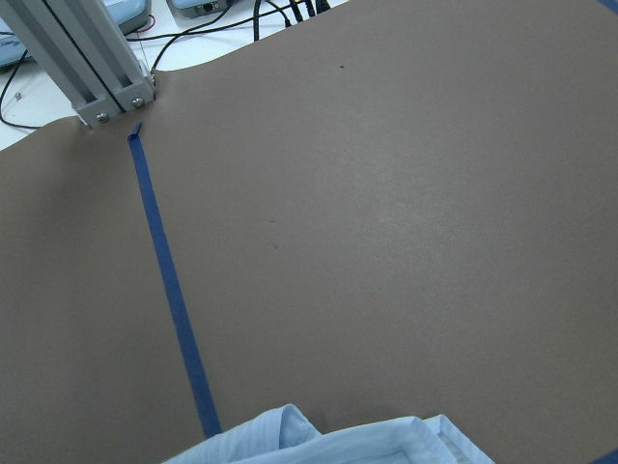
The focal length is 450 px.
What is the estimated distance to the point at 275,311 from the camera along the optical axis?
277 mm

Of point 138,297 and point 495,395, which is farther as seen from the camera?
point 138,297

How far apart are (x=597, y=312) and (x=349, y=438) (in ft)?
0.492

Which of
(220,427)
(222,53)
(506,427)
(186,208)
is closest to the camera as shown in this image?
(506,427)

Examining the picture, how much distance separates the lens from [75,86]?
0.356m

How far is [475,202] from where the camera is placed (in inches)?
11.47

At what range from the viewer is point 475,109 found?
330 mm

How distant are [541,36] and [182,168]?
30.5 cm

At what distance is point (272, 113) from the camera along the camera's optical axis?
14.42 inches

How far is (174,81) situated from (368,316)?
0.924ft

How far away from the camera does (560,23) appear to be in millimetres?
360

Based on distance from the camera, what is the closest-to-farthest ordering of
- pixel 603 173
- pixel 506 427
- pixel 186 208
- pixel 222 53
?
pixel 506 427 < pixel 603 173 < pixel 186 208 < pixel 222 53

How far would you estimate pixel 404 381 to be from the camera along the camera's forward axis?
0.243m

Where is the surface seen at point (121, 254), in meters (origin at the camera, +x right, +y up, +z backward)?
(-0.136, -0.017, -0.321)

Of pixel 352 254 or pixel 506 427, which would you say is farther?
pixel 352 254

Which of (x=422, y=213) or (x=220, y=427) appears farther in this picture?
(x=422, y=213)

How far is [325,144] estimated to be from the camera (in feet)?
1.113

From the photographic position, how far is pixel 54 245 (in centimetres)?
33.7

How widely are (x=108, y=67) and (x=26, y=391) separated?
0.797ft

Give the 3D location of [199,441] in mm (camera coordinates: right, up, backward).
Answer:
(-61, -116, -247)

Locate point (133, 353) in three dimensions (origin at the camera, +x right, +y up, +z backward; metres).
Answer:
(-0.111, -0.077, -0.280)

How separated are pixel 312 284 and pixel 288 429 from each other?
8.5cm

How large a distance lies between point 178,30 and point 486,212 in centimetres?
53.0
